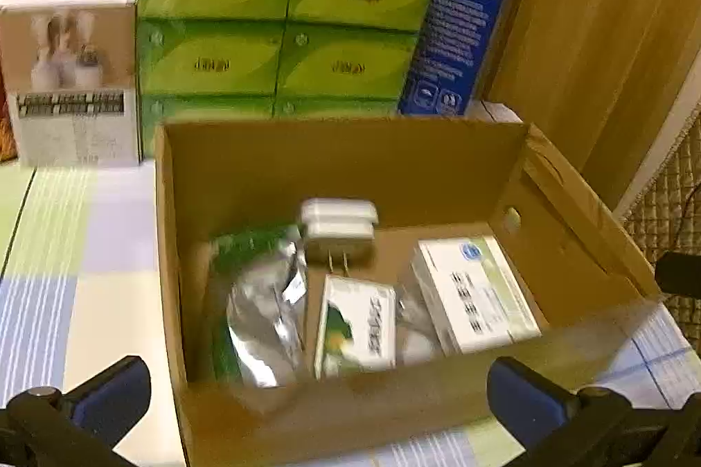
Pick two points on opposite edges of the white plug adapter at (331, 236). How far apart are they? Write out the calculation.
Physical size ≈ 6.0 cm
Edges: (301, 236), (375, 236)
Size in pixels = 375 - 301 = 74 px
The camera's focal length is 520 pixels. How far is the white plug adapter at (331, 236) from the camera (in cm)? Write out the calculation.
Distance from the camera = focal length × physical size / size in pixels = 520 × 6.0 / 74 = 42.2 cm
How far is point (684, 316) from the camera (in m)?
0.80
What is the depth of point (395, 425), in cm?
31.5
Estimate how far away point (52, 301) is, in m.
0.39
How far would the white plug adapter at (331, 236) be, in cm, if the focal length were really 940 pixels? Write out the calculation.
Distance from the camera = focal length × physical size / size in pixels = 940 × 6.0 / 74 = 76.2 cm
